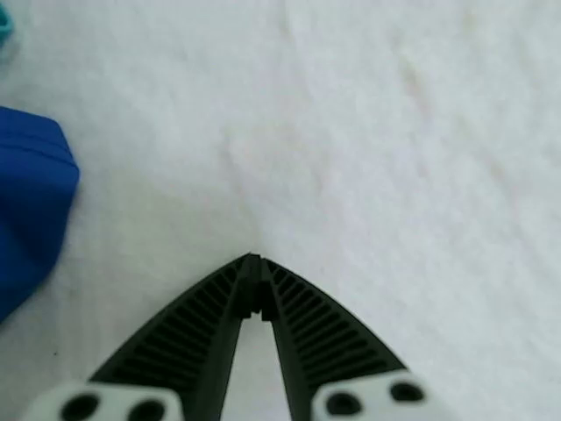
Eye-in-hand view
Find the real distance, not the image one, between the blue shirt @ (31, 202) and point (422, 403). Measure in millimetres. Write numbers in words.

One hundred six millimetres.

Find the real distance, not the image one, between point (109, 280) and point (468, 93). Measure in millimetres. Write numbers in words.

One hundred twenty-three millimetres.

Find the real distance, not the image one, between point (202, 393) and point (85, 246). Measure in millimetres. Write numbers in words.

Seventy millimetres.

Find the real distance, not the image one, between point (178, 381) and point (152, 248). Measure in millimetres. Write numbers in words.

Fifty-three millimetres.

